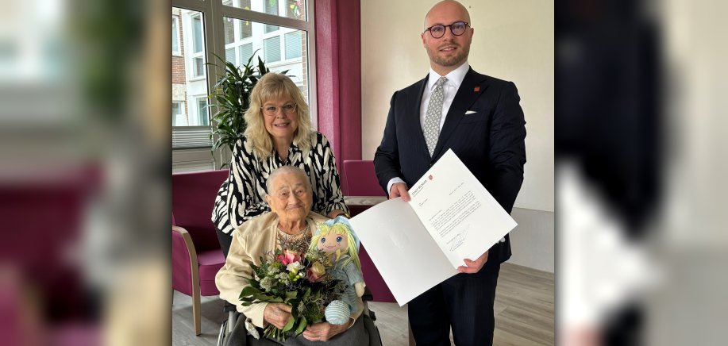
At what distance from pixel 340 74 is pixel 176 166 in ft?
7.62

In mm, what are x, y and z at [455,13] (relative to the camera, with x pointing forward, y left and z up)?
(1779, -368, 642)

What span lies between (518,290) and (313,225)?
2383 mm

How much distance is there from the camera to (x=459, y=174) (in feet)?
4.70

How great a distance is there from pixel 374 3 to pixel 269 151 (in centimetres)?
401

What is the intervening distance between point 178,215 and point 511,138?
2440 mm

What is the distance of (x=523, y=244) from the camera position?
4361mm

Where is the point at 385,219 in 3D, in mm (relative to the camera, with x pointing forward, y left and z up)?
(1620, -79, -171)

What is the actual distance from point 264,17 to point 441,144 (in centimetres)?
426

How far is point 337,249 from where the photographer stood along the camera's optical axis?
6.34 ft

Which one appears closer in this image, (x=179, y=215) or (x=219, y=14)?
(x=179, y=215)

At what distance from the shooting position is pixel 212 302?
356cm

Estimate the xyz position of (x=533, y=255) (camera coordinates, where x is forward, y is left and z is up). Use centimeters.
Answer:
(429, -165, -81)

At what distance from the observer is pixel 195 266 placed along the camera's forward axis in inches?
112

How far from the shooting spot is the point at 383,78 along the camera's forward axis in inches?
221

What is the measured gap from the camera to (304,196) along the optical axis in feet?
6.87

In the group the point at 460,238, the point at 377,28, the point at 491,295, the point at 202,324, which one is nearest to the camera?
the point at 460,238

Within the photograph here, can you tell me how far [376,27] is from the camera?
5633 millimetres

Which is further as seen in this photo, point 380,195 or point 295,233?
point 380,195

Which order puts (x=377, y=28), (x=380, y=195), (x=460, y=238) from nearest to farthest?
(x=460, y=238), (x=380, y=195), (x=377, y=28)

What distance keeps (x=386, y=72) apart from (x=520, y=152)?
396 cm

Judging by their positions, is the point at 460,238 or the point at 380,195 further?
the point at 380,195

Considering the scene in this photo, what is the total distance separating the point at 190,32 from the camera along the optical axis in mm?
4877
